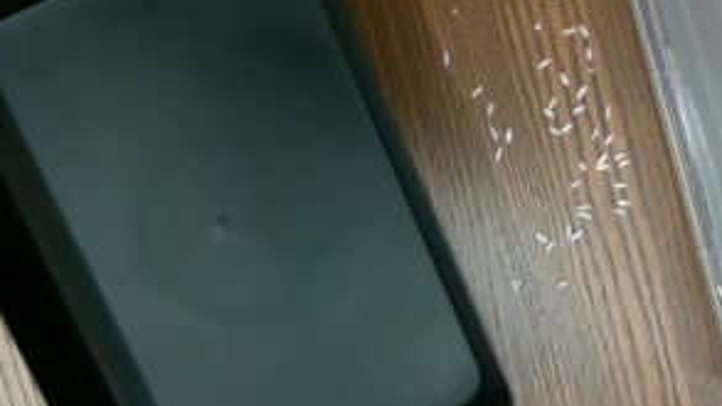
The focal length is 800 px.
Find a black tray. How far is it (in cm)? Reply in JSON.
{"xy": [131, 84], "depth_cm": 36.4}
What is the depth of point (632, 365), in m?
0.381
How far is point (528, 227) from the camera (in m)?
0.372
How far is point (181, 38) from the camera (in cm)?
36.0
